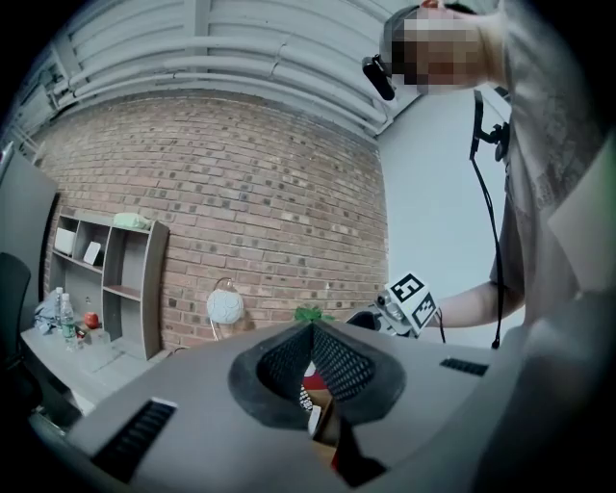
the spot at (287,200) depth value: 81.5 cm.
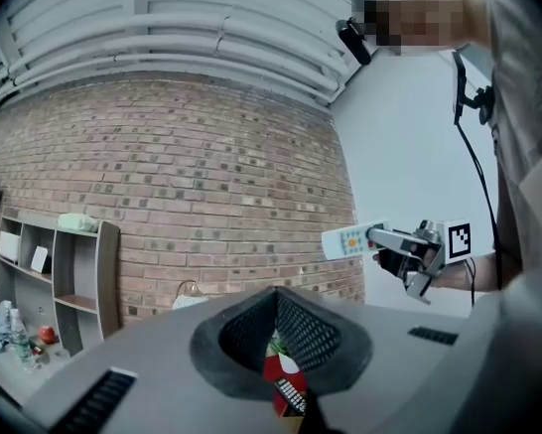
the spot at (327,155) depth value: 108.8 cm.
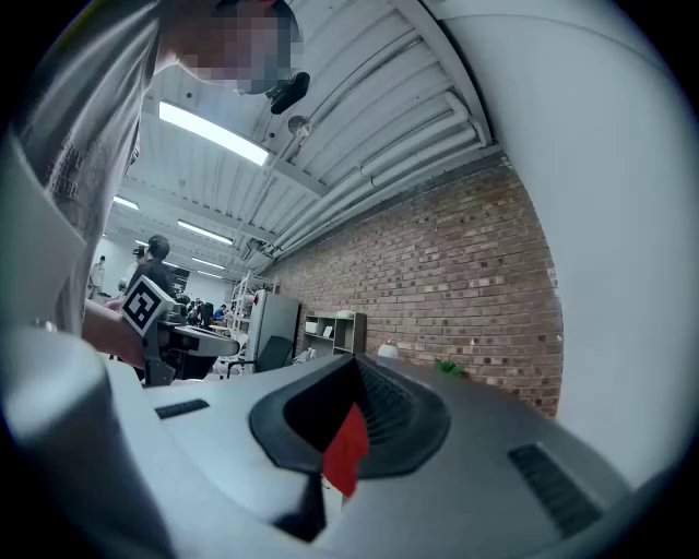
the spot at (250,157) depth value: 121.1 cm.
